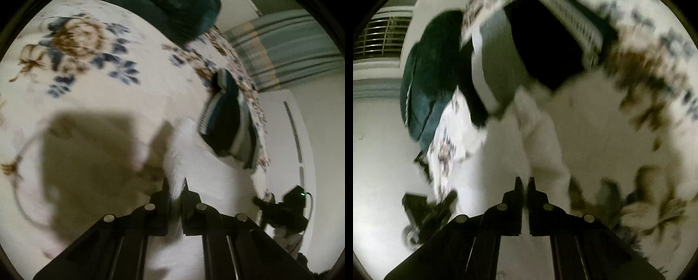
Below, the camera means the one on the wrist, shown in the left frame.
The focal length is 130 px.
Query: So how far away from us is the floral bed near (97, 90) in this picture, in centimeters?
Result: 13.0cm
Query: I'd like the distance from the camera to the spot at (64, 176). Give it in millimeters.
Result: 94mm
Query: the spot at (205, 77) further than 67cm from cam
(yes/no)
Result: No
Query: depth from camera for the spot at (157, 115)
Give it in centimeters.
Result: 19.1cm
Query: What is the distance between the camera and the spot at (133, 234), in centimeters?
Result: 5.5cm
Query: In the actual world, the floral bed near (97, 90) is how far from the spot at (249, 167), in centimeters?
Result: 41.5cm
